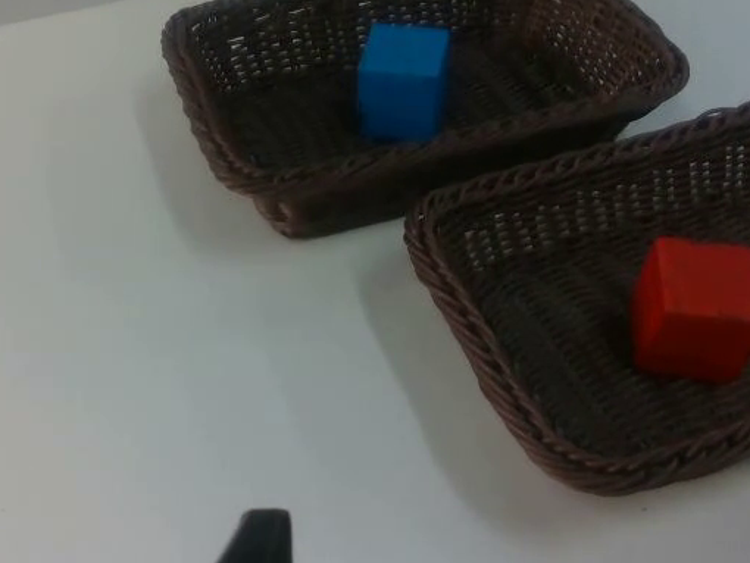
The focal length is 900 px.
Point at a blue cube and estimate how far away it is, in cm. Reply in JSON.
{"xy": [402, 71], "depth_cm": 54.1}
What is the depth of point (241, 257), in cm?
54.5
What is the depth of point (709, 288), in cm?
43.1
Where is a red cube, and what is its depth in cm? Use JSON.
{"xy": [699, 299], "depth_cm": 42.7}
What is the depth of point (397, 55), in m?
0.55
